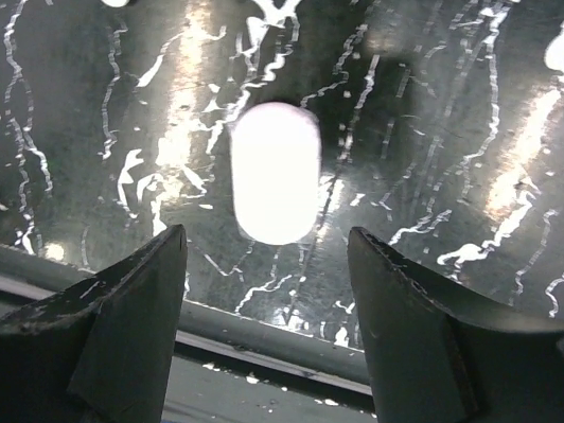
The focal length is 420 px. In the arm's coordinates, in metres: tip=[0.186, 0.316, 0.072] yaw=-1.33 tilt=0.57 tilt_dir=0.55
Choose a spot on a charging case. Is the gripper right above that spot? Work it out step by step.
Charging case: pixel (275, 173)
Spot straight below the gripper: (281, 195)
Gap right in the image ≈ -0.003 m
Gap up in the image ≈ 0.010 m
Image right, in the arm's axes = (cos(yaw), sin(yaw)) = (cos(-1.33), sin(-1.33)) = (0.238, -0.971)
Image up, in the arm's axes = (-sin(yaw), cos(yaw)) = (0.971, 0.238)
Move = gap right × image right + gap up × image up = -0.003 × (0.238, -0.971) + 0.010 × (0.971, 0.238) = (0.009, 0.005) m
New position = tip + move = (0.186, 0.316) + (0.009, 0.005) = (0.195, 0.321) m
Length of the move = √(0.009² + 0.005²) = 0.010 m
Lined up (within 0.02 m)? 0.010 < 0.02, so yes
